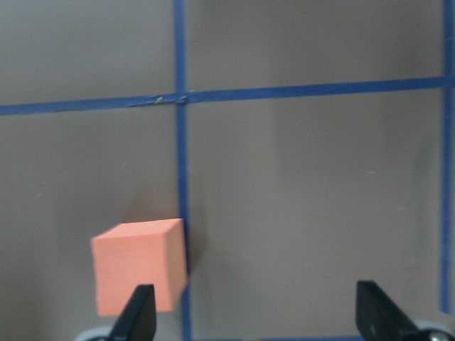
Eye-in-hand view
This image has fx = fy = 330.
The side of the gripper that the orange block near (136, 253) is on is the left.
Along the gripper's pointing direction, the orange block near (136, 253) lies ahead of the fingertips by ten centimetres.
